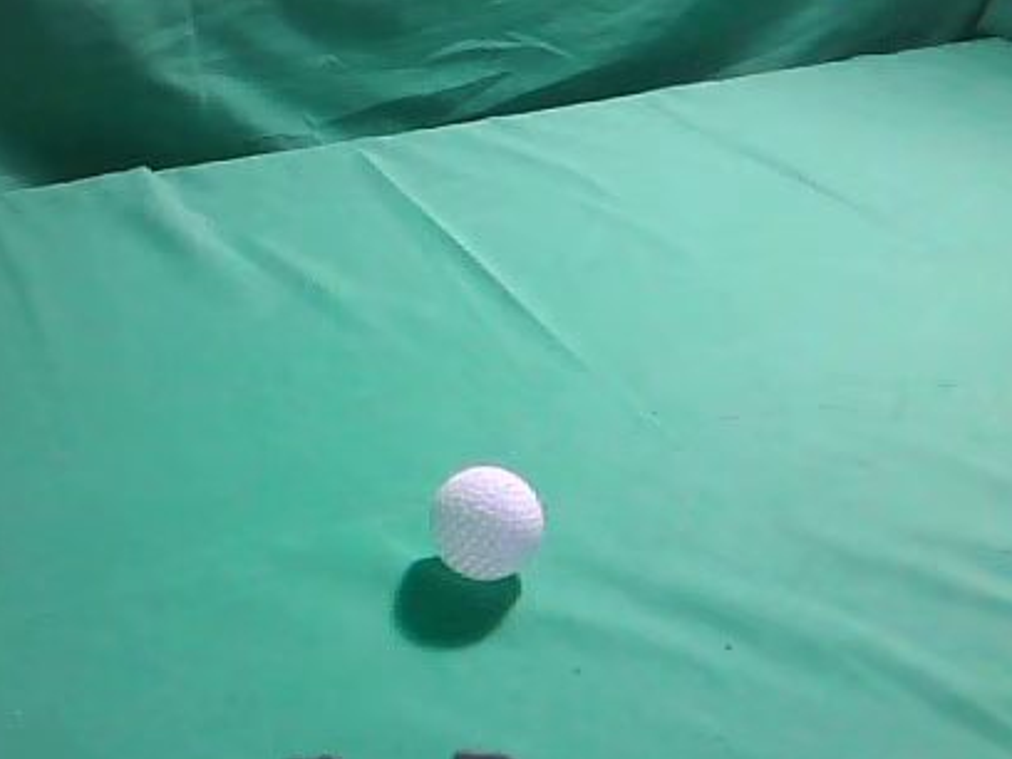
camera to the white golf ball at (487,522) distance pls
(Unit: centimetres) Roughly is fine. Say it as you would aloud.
forty-one centimetres
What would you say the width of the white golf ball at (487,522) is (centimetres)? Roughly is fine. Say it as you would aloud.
four centimetres
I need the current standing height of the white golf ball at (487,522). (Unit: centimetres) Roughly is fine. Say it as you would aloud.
four centimetres
